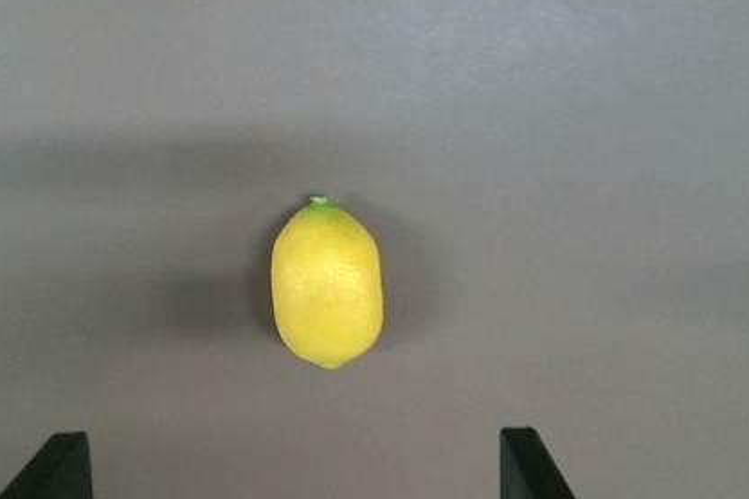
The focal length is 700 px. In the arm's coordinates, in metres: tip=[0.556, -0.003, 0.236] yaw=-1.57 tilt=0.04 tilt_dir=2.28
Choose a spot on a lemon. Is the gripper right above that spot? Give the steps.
Lemon: pixel (324, 262)
Where the gripper would land: (329, 251)
Error right in the image ≈ -0.003 m
Error up in the image ≈ -0.005 m
Image right, in the arm's axes = (cos(yaw), sin(yaw)) = (cos(-1.57), sin(-1.57)) = (0.001, -1.000)
Image up, in the arm's axes = (-sin(yaw), cos(yaw)) = (1.000, 0.001)
Move = error right × image right + error up × image up = -0.003 × (0.001, -1.000) + (-0.005) × (1.000, 0.001) = (-0.005, 0.003) m
Target = tip + move = (0.556, -0.003) + (-0.005, 0.003) = (0.551, 0.000) m
Distance to move = √((-0.005)² + 0.003²) = 0.006 m
Lined up (within 0.02 m)? 0.006 < 0.02, so yes
